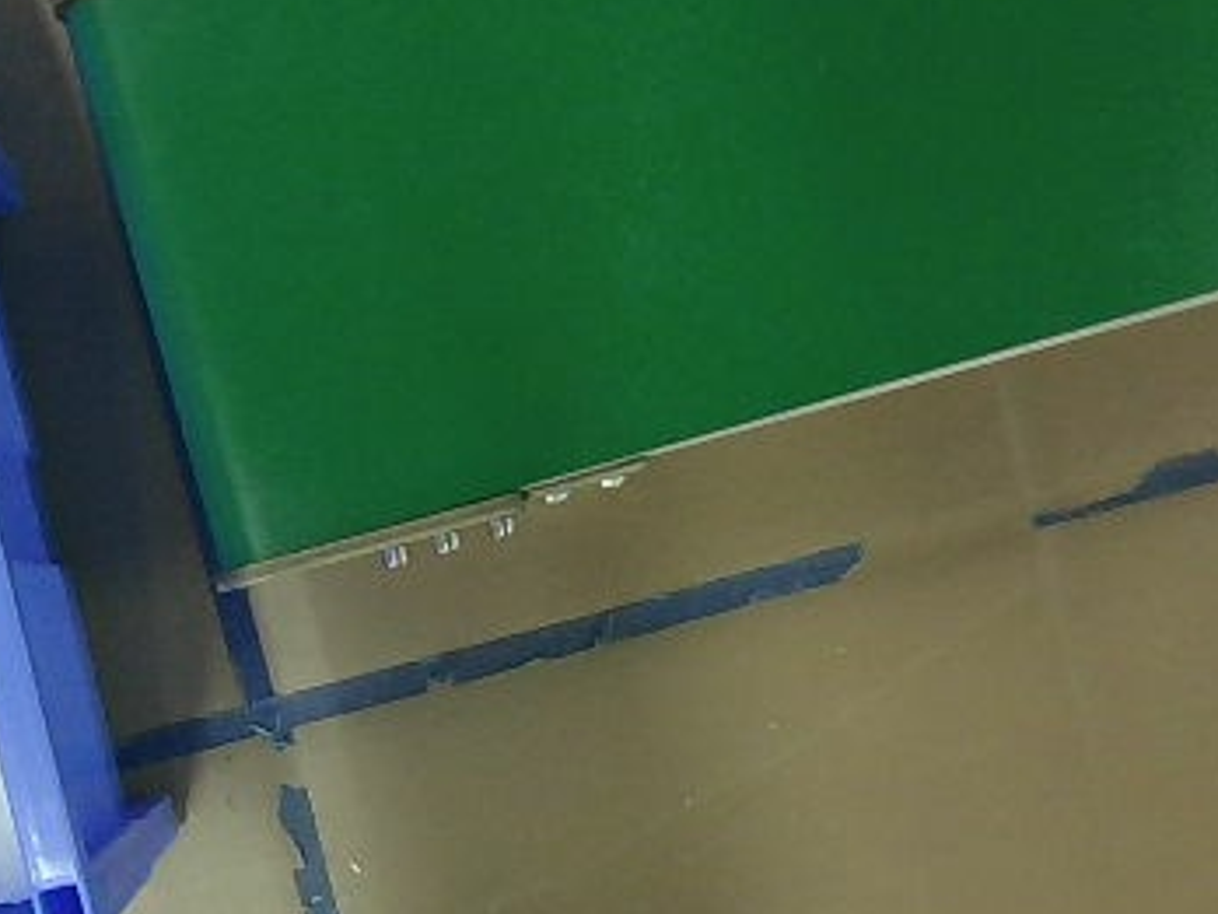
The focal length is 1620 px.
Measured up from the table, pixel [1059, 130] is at 6.9 centimeters.
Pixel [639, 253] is 6.9 centimeters above the table.
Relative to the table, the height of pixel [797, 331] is 6.9 centimeters.
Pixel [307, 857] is 0.0 centimeters above the table.
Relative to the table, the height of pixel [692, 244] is 6.9 centimeters.
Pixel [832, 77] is 6.8 centimeters above the table.
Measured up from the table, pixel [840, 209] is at 6.9 centimeters.
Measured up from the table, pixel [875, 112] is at 6.8 centimeters.
